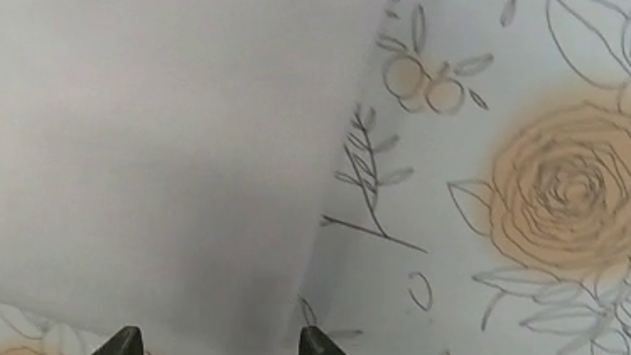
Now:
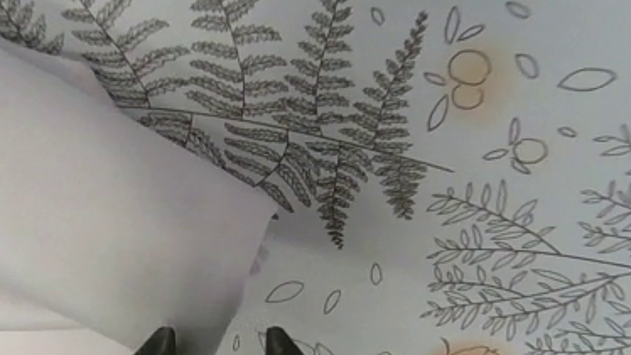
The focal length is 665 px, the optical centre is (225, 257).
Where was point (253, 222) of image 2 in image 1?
moved
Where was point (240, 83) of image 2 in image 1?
out of view
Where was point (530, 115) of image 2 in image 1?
out of view
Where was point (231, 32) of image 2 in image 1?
out of view
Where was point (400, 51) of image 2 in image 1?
out of view
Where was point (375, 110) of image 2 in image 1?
out of view
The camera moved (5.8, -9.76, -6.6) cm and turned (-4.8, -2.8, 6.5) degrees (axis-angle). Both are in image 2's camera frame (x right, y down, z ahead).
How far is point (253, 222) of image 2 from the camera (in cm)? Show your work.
Match in image 1: it moved, so can't triangulate
Depth by eye ~ 13.7 cm
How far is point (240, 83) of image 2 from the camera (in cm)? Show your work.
Match in image 1: out of view, so can't triangulate
Depth by eye ~ 16.3 cm
